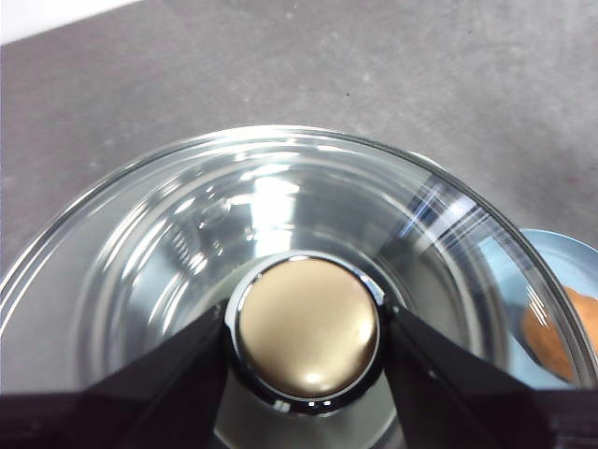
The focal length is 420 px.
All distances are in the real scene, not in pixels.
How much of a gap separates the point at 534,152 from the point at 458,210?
374 mm

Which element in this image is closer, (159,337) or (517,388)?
(517,388)

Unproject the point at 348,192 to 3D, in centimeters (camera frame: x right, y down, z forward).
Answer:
(2.0, -1.5, 19.7)

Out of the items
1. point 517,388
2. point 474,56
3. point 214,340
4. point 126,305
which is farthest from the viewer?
point 474,56

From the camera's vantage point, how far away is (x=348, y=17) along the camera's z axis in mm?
591

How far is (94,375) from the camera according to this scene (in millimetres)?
166

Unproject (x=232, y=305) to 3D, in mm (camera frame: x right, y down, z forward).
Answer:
(-20, 21, 113)

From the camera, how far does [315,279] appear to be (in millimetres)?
114

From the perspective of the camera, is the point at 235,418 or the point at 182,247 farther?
the point at 182,247

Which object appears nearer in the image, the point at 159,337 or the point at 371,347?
the point at 371,347

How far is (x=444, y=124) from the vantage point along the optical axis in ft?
1.645

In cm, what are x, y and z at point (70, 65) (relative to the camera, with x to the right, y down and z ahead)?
(-28.3, -19.1, 51.2)

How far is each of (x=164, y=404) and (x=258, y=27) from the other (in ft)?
1.872

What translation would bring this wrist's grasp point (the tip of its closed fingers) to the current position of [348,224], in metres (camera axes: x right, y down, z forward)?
(0.020, -0.027, 0.069)

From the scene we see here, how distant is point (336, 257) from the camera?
118 millimetres

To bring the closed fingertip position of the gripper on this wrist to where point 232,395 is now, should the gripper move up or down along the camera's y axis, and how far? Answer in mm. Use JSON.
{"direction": "down", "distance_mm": 21}

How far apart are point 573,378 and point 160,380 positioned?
0.489ft

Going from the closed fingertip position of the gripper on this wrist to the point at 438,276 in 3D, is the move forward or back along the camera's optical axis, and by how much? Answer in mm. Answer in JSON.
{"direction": "forward", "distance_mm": 54}

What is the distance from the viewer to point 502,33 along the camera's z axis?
0.596 meters

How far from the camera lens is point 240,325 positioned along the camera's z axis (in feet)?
0.358

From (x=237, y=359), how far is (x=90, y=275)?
0.097 metres

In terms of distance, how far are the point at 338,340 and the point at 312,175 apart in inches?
4.08

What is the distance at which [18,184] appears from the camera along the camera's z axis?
42.7cm

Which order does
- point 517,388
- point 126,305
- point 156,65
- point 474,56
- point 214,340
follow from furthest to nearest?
point 474,56 > point 156,65 > point 126,305 > point 214,340 > point 517,388

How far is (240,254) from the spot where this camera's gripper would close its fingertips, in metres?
0.077

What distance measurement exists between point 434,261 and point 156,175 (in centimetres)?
12.7

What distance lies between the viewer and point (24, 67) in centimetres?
50.8
